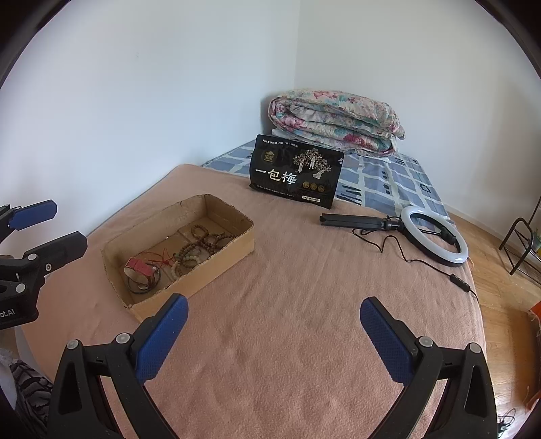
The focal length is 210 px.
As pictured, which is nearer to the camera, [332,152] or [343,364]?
[343,364]

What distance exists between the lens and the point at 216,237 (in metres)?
0.41

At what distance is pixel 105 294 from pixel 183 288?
18.3 centimetres

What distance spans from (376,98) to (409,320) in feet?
5.21

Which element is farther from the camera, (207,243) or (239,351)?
(207,243)

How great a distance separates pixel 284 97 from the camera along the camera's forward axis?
0.97 metres

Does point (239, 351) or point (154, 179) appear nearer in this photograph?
point (239, 351)

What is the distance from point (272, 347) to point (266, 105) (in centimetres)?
127.2

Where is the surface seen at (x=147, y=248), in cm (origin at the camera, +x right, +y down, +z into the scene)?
(-26.5, 3.3, 38.5)

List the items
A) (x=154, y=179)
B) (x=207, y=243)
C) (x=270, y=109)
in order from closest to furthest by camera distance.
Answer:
(x=207, y=243) → (x=154, y=179) → (x=270, y=109)

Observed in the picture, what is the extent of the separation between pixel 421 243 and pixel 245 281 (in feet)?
1.41

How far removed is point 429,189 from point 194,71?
116.2 cm

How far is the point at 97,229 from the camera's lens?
413mm

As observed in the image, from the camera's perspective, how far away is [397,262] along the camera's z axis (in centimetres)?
40.2

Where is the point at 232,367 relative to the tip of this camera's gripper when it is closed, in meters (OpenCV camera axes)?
(-0.055, 0.146, 0.108)

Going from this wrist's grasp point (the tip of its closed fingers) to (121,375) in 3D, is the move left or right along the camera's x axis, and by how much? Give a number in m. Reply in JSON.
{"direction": "left", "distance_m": 0.051}

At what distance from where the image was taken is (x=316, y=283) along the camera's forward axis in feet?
1.18

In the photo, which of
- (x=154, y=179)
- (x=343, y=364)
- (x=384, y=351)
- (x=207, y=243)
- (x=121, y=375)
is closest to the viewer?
(x=121, y=375)

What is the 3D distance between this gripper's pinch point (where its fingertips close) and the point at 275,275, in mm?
243

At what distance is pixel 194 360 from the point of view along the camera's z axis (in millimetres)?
237

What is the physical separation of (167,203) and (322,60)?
157.3 cm

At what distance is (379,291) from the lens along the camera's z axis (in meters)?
0.34

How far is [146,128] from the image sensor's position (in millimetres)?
502

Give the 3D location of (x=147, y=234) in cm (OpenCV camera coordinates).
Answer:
(-25.6, 0.3, 37.6)

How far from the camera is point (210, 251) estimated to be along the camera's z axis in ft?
1.27

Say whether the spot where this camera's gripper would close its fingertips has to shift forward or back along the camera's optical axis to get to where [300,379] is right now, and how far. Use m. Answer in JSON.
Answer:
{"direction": "forward", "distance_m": 0.099}

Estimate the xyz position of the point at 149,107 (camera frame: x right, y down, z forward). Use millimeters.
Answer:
(-380, -389, 474)
